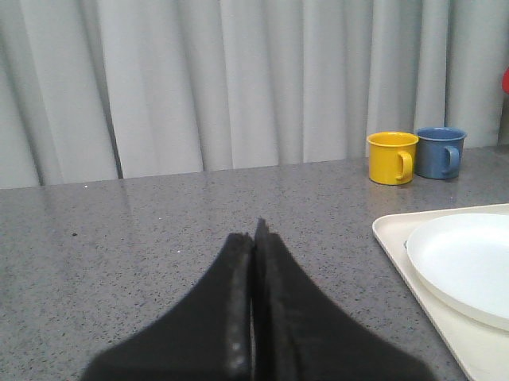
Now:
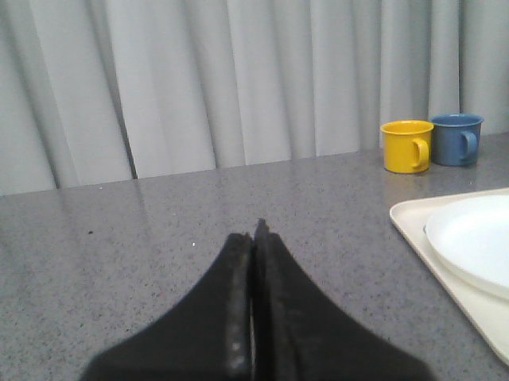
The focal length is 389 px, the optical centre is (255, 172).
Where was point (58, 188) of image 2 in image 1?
[42, 185]
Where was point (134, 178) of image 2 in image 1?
[120, 177]
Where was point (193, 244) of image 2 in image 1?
[178, 251]
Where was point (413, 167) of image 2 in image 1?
[397, 179]
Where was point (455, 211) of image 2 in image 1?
[435, 228]
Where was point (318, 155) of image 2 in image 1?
[305, 161]
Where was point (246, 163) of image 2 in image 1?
[234, 166]
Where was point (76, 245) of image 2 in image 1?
[59, 248]
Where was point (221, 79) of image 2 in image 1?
[211, 82]
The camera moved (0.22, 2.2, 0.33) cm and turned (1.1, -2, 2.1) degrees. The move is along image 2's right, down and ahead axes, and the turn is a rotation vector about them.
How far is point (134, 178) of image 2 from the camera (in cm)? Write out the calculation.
In image 1: (120, 177)
Lens distortion: small
With the camera's turn undone = (120, 177) rotated by (-1.1, 2, -2.1) degrees = (135, 189)
Parallax in y = 189 - 178 = 11 px
Pixels from centre = 189 - 172 = 17 px
Depth = (focal length × move down - pixels from centre × move ahead) / parallax = (389 × 2.2 - 17 × 0.33) / 11 = (855.8 - 5.61) / 11 = 850.19 / 11 = 77.3 cm
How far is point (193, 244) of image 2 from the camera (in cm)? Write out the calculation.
In image 1: (178, 251)
Lens distortion: small
With the camera's turn undone = (178, 251) rotated by (-1.1, 2, -2.1) degrees = (195, 261)
Parallax in y = 261 - 244 = 17 px
Pixels from centre = 261 - 172 = 89 px
Depth = (focal length × move down - pixels from centre × move ahead) / parallax = (389 × 2.2 - 89 × 0.33) / 17 = (855.8 - 29.37) / 17 = 826.43 / 17 = 48.6 cm
